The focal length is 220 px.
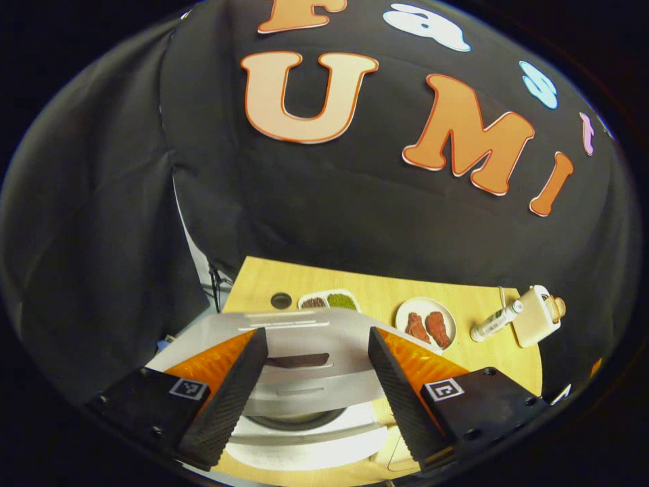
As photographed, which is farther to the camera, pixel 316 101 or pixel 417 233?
pixel 417 233

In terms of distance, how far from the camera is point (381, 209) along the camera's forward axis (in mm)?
586

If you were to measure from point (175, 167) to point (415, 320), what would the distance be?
918 mm

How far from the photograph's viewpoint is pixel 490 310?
1.842 ft

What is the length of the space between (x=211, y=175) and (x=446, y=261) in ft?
2.873

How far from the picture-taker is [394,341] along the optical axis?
0.123 metres

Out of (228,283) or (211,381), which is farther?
(228,283)

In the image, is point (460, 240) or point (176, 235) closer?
point (460, 240)

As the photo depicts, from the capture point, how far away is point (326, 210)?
24.55 inches

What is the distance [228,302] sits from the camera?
508mm

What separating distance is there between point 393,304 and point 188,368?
570 mm

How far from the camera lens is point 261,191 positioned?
0.622 meters

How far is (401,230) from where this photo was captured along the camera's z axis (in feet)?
2.053

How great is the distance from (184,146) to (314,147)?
423 millimetres

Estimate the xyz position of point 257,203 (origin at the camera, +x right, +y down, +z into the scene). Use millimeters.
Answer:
(-216, -145, 662)

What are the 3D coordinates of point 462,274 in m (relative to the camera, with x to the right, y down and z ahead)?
(0.547, 0.140, 0.725)

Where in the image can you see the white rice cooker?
(303,450)

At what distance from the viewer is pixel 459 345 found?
1.506ft
